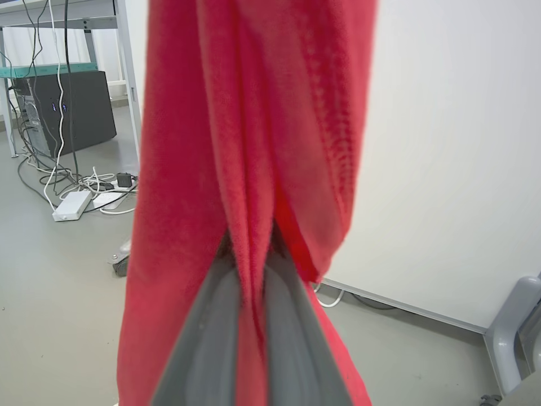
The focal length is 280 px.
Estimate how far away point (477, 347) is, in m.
0.628
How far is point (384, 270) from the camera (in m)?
0.636
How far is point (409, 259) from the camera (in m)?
0.597
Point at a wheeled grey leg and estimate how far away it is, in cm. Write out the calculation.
Position in the image: (523, 298)
Endpoints: (497, 382), (520, 279)
Span in pixels = sqrt((520 - 497)^2 + (382 - 279)^2) = 106 px
Actual span: about 20.8 cm
Distance = focal length * actual span / span in pixels = 280 * 20.8 / 106 = 54.9 cm
